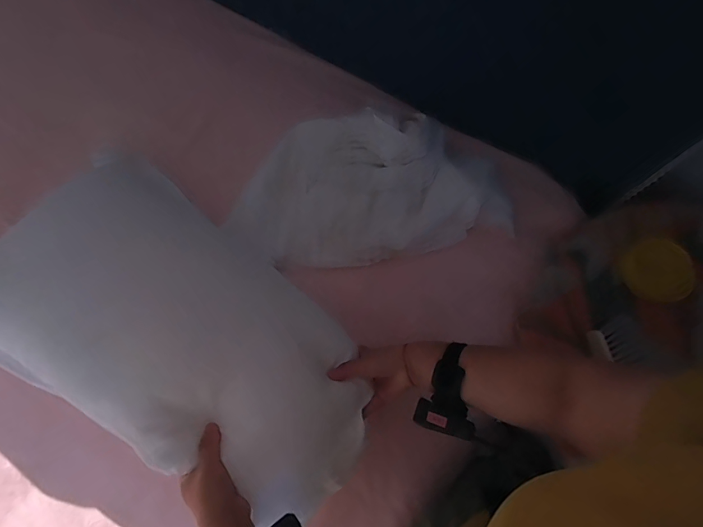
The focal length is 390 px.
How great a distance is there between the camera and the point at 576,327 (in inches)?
25.84

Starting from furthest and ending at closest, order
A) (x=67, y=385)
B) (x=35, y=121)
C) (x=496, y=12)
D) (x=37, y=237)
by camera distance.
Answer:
(x=35, y=121) > (x=496, y=12) > (x=37, y=237) > (x=67, y=385)

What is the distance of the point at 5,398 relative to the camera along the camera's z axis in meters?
0.642

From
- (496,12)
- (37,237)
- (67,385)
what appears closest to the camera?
(67,385)

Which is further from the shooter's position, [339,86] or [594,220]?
[339,86]

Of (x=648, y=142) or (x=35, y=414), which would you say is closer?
(x=35, y=414)

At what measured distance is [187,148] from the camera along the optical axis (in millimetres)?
742

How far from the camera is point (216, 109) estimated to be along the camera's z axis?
2.544 ft

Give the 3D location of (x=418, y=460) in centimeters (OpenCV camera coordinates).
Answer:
(10.9, 31.9, 62.2)

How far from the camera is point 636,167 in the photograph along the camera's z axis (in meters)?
0.929

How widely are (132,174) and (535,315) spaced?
0.765 meters

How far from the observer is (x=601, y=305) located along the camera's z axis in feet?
2.156

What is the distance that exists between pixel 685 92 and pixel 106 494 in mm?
1205

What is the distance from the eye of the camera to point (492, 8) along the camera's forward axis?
69.4cm

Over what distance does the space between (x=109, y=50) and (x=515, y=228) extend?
945mm

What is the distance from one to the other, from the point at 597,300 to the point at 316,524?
59.4 cm

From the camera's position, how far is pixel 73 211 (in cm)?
66.4

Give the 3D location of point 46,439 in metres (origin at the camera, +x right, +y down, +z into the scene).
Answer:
(-0.496, 0.288, 0.626)

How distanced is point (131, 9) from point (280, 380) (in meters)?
0.906

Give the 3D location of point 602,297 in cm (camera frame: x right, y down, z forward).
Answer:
(43.0, 6.0, 66.3)

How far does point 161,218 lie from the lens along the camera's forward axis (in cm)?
72.1

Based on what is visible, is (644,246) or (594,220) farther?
(594,220)

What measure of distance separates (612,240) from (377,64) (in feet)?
2.078
